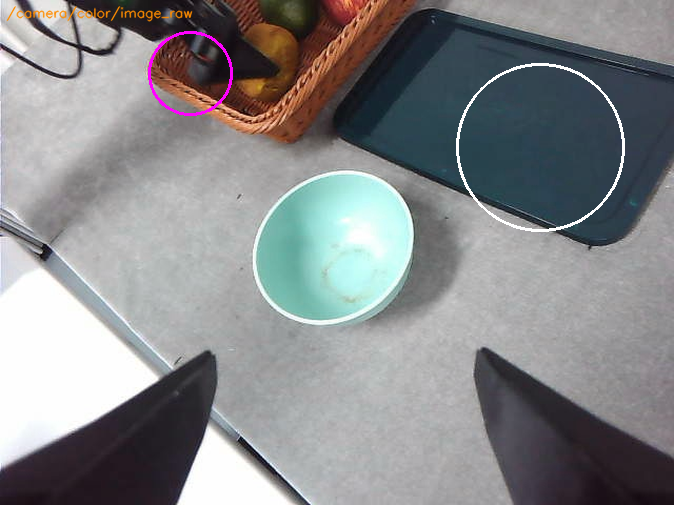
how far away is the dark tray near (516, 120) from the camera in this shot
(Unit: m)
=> 0.392 m
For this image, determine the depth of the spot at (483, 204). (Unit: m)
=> 0.373 m
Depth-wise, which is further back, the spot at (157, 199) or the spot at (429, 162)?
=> the spot at (157, 199)
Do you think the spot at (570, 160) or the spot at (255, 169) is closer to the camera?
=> the spot at (570, 160)
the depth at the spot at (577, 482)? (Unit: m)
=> 0.078 m
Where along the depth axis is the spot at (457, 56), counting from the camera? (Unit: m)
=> 0.439 m
